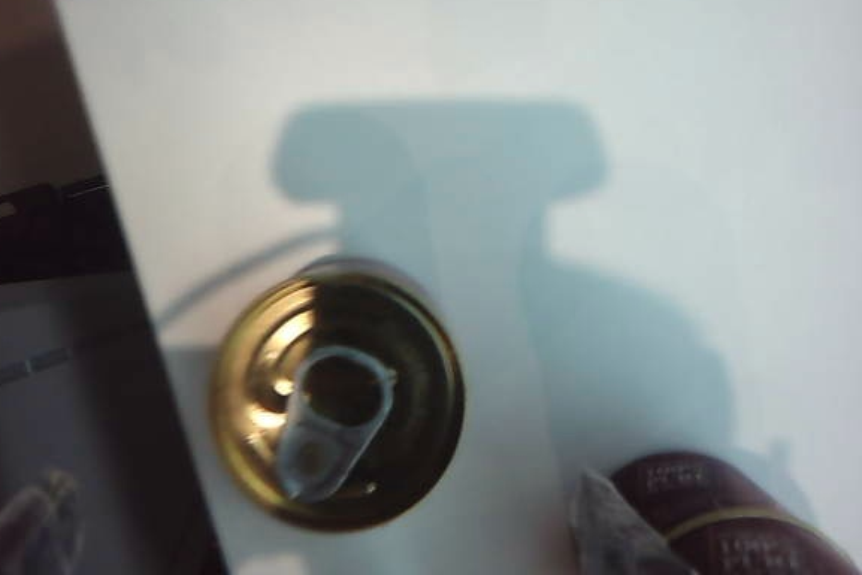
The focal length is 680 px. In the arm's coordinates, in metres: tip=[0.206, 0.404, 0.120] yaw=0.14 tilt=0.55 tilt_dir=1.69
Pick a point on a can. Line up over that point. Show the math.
Can: at (339, 384)
Spot straight below the gripper: (349, 392)
Error right in the picture ≈ -0.002 m
Error up in the picture ≈ 0.001 m
Picture right, in the arm's axes = (cos(yaw), sin(yaw)) = (cos(0.14), sin(0.14)) = (0.990, 0.140)
Picture up, in the arm's axes = (-sin(yaw), cos(yaw)) = (-0.140, 0.990)
Move = error right · picture right + error up · picture up = -0.002 · (0.990, 0.140) + 0.001 · (-0.140, 0.990) = (-0.002, 0.001) m
Target = tip + move = (0.206, 0.404) + (-0.002, 0.001) = (0.204, 0.405) m
Distance to move = √((-0.002)² + 0.001²) = 0.002 m
Already lined up (within 0.02 m)? 0.002 < 0.02, so yes
